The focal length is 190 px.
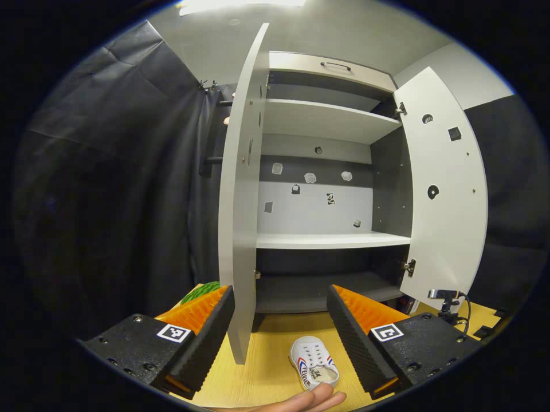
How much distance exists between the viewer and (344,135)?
0.651m

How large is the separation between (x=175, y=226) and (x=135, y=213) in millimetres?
236

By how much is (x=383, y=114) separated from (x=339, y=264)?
27.76 inches

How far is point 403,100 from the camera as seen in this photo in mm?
398

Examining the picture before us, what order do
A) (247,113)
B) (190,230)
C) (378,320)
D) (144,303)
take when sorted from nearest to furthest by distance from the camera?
(378,320)
(247,113)
(144,303)
(190,230)

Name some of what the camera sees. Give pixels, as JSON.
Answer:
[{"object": "shoe cabinet", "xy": [326, 240]}]

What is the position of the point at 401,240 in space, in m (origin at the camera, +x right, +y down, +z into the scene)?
(0.358, 0.109, 0.419)

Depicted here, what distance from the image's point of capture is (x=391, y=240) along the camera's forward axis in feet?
1.383

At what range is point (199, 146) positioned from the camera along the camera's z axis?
877mm

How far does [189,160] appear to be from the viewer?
2.788ft

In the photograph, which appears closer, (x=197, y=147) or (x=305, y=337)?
(x=305, y=337)

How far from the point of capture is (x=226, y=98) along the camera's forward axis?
0.902 meters

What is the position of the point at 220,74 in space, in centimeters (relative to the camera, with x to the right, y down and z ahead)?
(-40.9, -109.2, 95.0)

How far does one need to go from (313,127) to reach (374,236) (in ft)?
1.597

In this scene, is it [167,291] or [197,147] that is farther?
[197,147]

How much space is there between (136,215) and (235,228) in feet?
1.983

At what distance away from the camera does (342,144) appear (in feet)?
2.240

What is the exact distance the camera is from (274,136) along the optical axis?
0.675m
